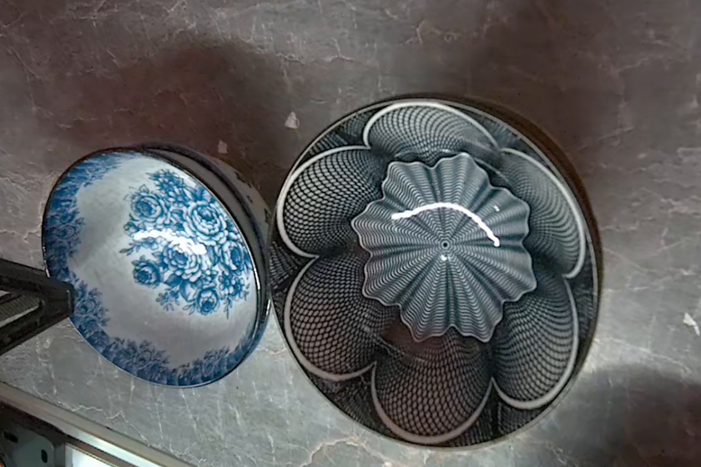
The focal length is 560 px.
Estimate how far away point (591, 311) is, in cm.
16.9
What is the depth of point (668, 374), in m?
0.270
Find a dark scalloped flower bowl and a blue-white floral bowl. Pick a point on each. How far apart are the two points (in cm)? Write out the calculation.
Dark scalloped flower bowl: at (436, 285), depth: about 23.4 cm
Blue-white floral bowl: at (153, 236), depth: about 29.2 cm
Offset in the image plane: about 14.2 cm
Depth offset = 29.2 - 23.4 = 5.8 cm
Straight-line distance = sqrt(offset in the image plane^2 + depth offset^2) = sqrt(14.2^2 + 5.8^2) = 15.3 cm
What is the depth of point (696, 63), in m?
0.237
